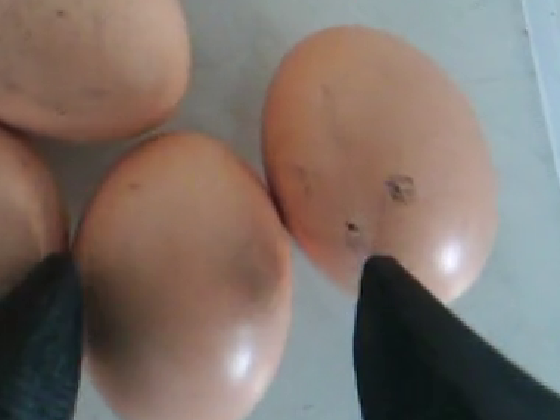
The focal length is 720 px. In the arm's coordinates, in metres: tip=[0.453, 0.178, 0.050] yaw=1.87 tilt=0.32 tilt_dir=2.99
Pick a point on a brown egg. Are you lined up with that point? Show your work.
Brown egg: pixel (186, 285)
Going straight down, the gripper lands at: (219, 296)
Offset right in the image: about -0.005 m
Offset up in the image: about 0.003 m
Image right, in the arm's axes = (cos(yaw), sin(yaw)) = (cos(1.87), sin(1.87)) = (-0.295, 0.956)
Image up, in the arm's axes = (-sin(yaw), cos(yaw)) = (-0.956, -0.295)
Move = offset right * image right + offset up * image up = -0.005 * (-0.295, 0.956) + 0.003 * (-0.956, -0.295) = (-0.001, -0.006) m
Goal = tip + move = (0.453, 0.178) + (-0.001, -0.006) = (0.452, 0.172) m
Length of the move = sqrt((-0.001)^2 + (-0.006)^2) = 0.006 m
Lined up (within 0.02 m)? 0.006 < 0.02, so yes
